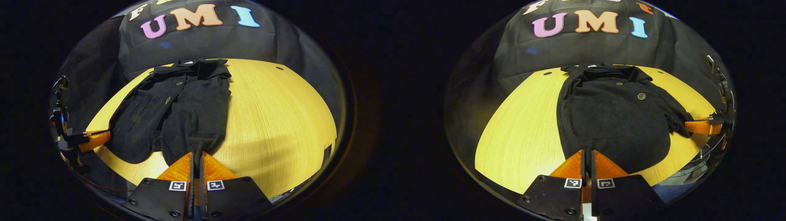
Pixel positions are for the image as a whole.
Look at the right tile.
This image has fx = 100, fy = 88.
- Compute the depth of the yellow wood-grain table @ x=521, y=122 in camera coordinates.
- about 175 millimeters
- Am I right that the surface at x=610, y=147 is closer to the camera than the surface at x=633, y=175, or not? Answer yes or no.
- no
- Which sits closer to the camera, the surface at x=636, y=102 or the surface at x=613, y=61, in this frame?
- the surface at x=636, y=102
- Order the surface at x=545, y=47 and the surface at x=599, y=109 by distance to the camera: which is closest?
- the surface at x=599, y=109
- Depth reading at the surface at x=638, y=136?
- about 140 millimeters
